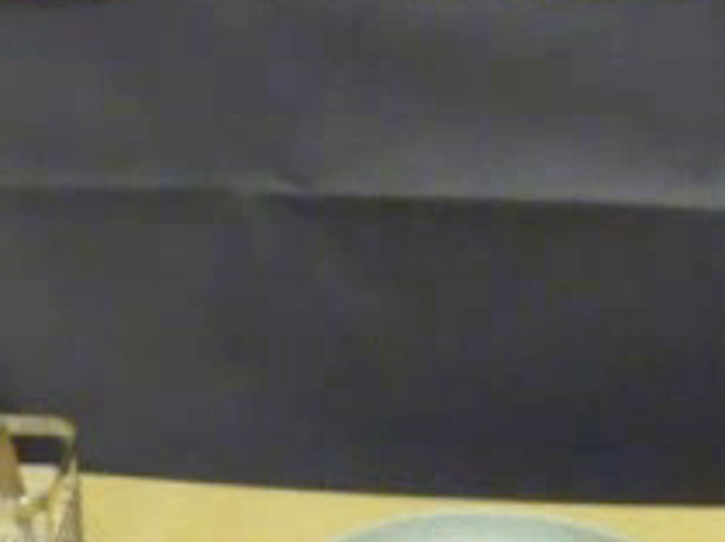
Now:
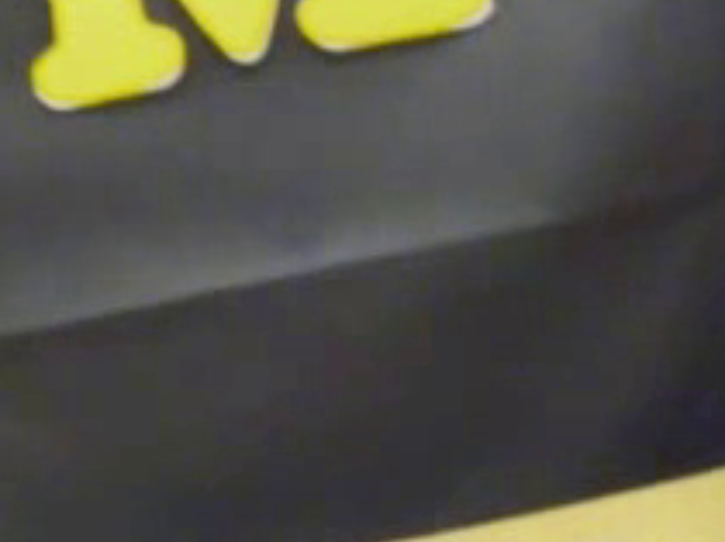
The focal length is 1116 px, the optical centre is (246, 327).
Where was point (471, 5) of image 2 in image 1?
out of view
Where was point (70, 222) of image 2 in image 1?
[469, 96]
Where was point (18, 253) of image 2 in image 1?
[422, 120]
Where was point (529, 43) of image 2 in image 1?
out of view
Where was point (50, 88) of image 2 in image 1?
out of view
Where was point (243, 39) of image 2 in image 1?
out of view
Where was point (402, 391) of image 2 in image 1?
out of view
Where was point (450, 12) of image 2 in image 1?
out of view
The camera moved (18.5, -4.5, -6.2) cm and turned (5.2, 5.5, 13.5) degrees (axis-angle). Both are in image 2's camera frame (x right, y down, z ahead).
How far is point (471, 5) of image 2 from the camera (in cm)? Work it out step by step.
Same point in image 1: out of view, so can't triangulate
Depth ≈ 80.6 cm
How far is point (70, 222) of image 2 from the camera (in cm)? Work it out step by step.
Same point in image 1: (469, 96)
Lens distortion: too large to triangulate
Depth ≈ 82.3 cm
